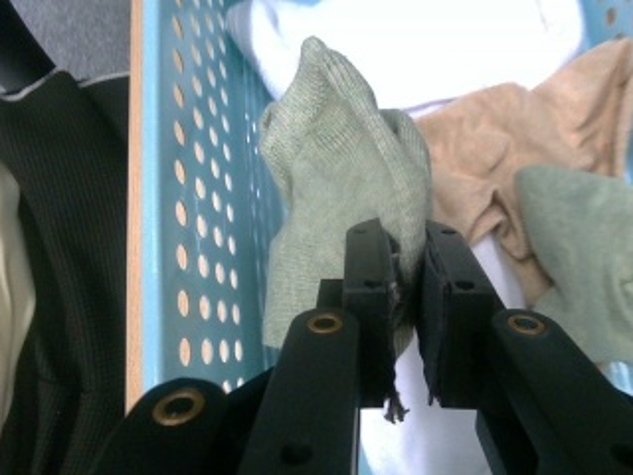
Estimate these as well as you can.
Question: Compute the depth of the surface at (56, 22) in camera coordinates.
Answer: It's roughly 103.5cm from the lens.

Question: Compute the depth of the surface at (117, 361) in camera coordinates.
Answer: It's roughly 23.0cm from the lens.

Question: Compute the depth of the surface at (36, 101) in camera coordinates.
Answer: It's roughly 28.3cm from the lens.

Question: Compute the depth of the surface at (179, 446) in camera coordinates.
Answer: It's roughly 5.3cm from the lens.

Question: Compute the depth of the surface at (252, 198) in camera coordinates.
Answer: It's roughly 21.7cm from the lens.

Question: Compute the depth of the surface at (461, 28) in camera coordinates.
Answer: It's roughly 22.0cm from the lens.

